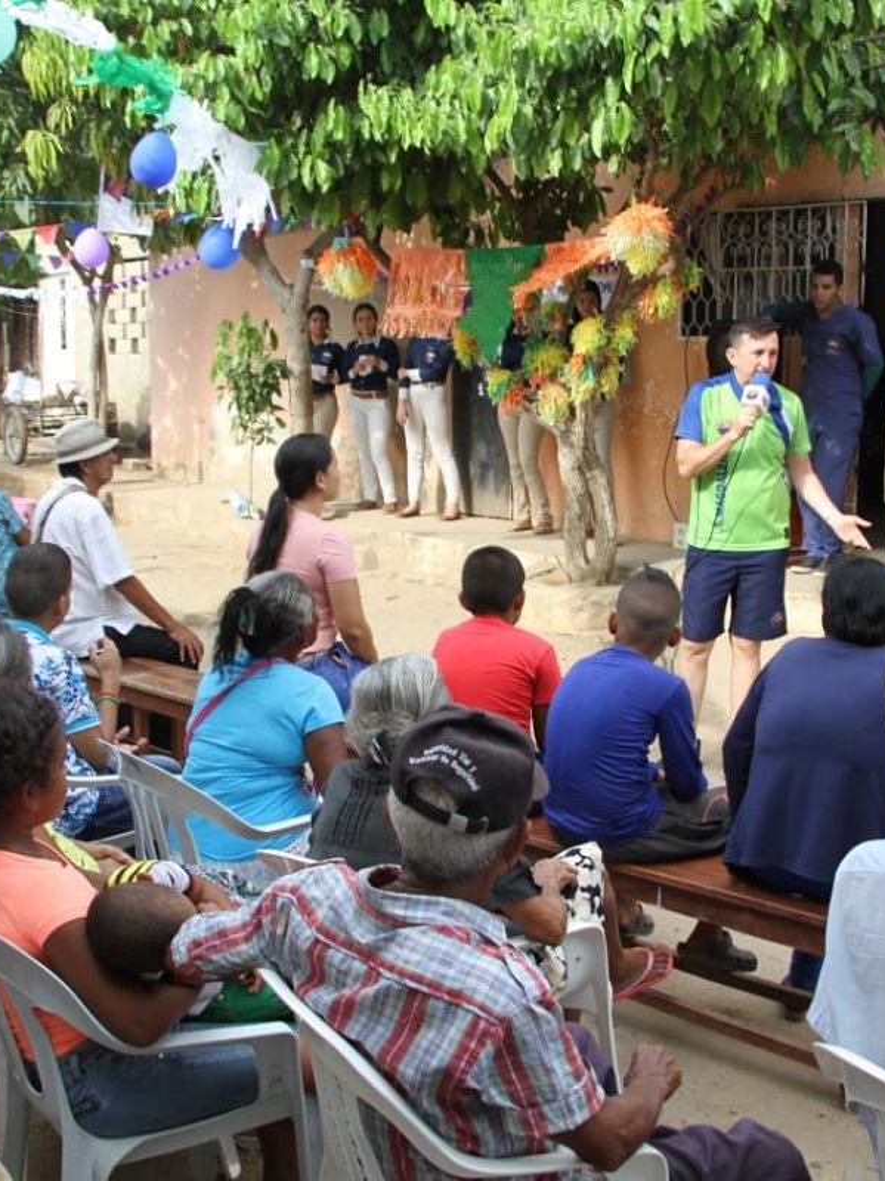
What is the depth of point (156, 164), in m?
9.06
